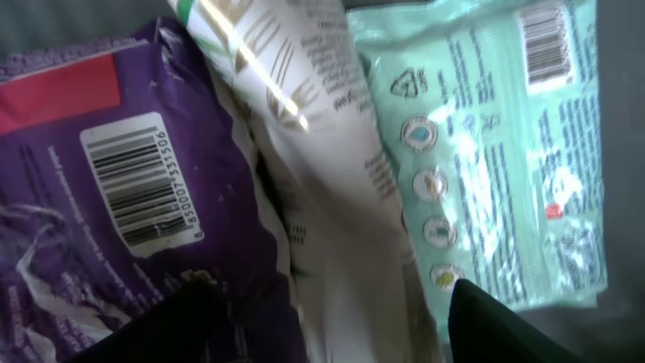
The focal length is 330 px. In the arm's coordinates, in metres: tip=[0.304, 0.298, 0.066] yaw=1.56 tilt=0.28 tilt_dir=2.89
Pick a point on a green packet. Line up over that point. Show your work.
Green packet: pixel (480, 66)
Where the gripper would land: (320, 298)
Gap right in the image ≈ 0.056 m
Gap up in the image ≈ 0.071 m
Image right, in the arm's axes = (cos(yaw), sin(yaw)) = (cos(1.56), sin(1.56)) = (0.011, 1.000)
Image up, in the arm's axes = (-sin(yaw), cos(yaw)) = (-1.000, 0.011)
Move = gap right · image right + gap up · image up = 0.056 · (0.011, 1.000) + 0.071 · (-1.000, 0.011) = (-0.070, 0.057) m
Goal = tip + move = (0.304, 0.298) + (-0.070, 0.057) = (0.234, 0.355) m
Length of the move = √((-0.070)² + 0.057²) = 0.090 m
Lined up to begin with (within 0.02 m)? 0.090 ≥ 0.02, so no
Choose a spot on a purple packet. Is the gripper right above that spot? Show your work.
Purple packet: pixel (131, 218)
Where the gripper would land: (320, 298)
Gap right in the image ≈ -0.047 m
Gap up in the image ≈ 0.027 m
Image right, in the arm's axes = (cos(yaw), sin(yaw)) = (cos(1.56), sin(1.56)) = (0.011, 1.000)
Image up, in the arm's axes = (-sin(yaw), cos(yaw)) = (-1.000, 0.011)
Move = gap right · image right + gap up · image up = -0.047 · (0.011, 1.000) + 0.027 · (-1.000, 0.011) = (-0.028, -0.047) m
Goal = tip + move = (0.304, 0.298) + (-0.028, -0.047) = (0.276, 0.251) m
Length of the move = √((-0.028)² + (-0.047)²) = 0.055 m
Lined up (within 0.02 m)? 0.055 ≥ 0.02, so no
